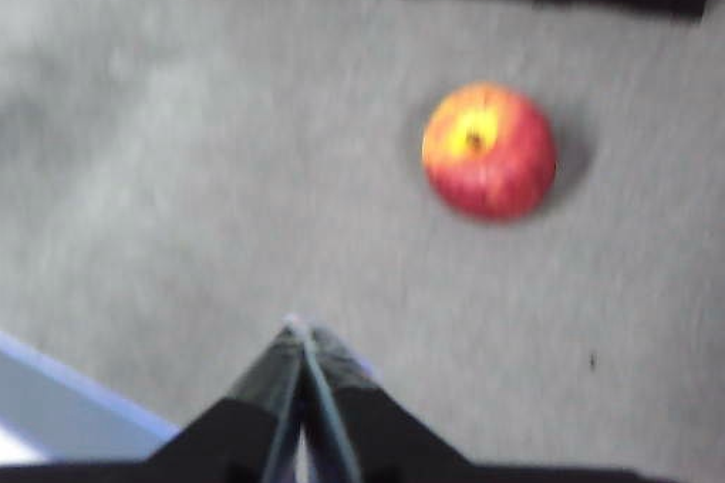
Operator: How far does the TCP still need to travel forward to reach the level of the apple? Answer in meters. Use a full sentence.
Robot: Moving straight along its axis, the tool tip reaches the level of the apple after 0.209 m.
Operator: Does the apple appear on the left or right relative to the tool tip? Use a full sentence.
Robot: Aligning the TCP with the apple requires a shift to the right.
